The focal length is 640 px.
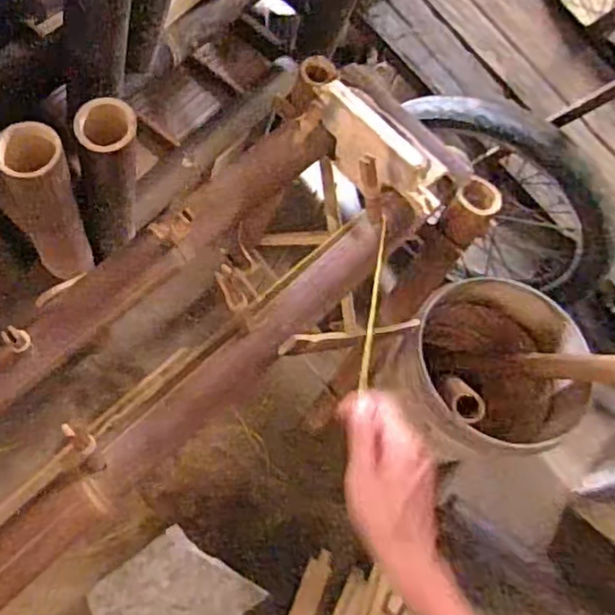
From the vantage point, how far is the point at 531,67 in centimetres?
156.5

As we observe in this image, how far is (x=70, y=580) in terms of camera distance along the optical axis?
1.300 m

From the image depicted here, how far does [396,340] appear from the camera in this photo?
4.180ft

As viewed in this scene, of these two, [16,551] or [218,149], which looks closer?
[16,551]

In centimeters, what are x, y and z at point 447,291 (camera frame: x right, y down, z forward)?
(26.8, -4.3, 139.1)

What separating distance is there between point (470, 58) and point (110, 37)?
1034mm

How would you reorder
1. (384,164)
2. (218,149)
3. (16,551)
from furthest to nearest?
(218,149)
(384,164)
(16,551)

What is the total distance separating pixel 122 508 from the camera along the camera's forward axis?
1379mm

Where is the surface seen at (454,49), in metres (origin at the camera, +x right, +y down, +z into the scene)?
(0.325, -0.598, 1.498)

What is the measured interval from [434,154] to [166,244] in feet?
0.952

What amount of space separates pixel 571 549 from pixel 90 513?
125.3cm

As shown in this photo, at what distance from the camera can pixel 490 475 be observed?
147.3 centimetres

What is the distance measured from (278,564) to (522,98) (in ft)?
3.773

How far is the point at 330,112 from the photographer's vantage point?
66.5 centimetres

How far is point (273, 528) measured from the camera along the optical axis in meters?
1.408

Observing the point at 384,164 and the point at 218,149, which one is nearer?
the point at 384,164

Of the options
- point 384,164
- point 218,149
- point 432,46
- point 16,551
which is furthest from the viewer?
point 432,46

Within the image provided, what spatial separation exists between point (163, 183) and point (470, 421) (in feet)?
2.132

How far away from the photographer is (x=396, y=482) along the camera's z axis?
0.547 meters

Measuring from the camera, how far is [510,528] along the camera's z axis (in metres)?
1.477

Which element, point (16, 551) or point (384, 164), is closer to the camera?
point (16, 551)

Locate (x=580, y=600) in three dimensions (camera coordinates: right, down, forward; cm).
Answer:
(51.7, 56.9, 151.0)

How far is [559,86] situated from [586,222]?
57.5cm
